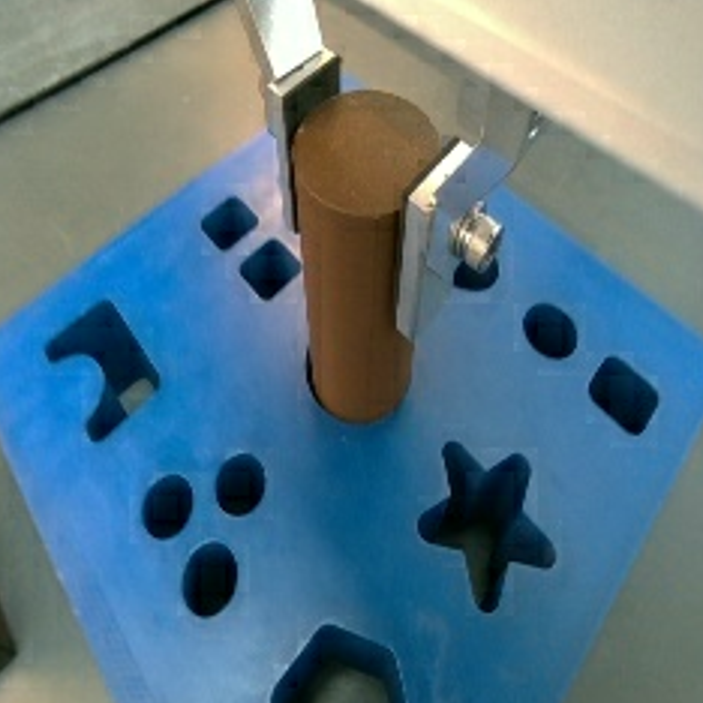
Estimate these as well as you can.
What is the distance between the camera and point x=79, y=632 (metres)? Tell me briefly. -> The z-distance from the camera to point x=79, y=632 is 0.191 metres.
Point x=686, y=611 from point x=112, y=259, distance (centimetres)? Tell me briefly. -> In the real scene, point x=686, y=611 and point x=112, y=259 are separated by 27.8 centimetres, point to point.
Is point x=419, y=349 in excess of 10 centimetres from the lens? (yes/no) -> Yes
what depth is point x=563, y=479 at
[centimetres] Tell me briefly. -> Point x=563, y=479 has a depth from the camera of 17.1 centimetres.
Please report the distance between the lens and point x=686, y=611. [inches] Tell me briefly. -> Point x=686, y=611 has a depth from the camera of 7.9 inches.
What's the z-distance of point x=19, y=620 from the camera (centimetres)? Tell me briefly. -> Seen from the camera, point x=19, y=620 lies at a depth of 19.2 centimetres.
